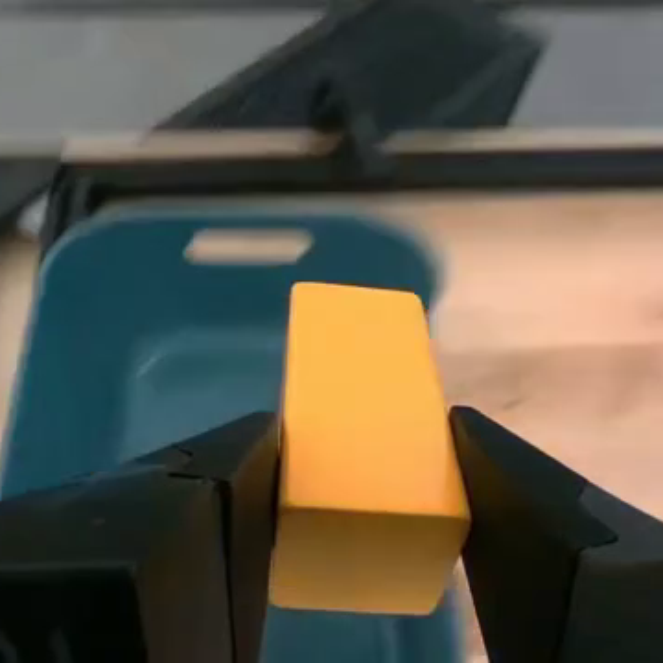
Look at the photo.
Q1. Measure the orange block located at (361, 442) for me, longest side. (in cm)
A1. about 6.3 centimetres

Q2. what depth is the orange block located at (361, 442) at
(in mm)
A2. about 97 millimetres

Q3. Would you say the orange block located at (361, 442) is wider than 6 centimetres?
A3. no

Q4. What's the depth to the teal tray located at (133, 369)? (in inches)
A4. about 10.6 inches

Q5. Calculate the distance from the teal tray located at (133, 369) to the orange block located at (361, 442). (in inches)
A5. about 7.6 inches

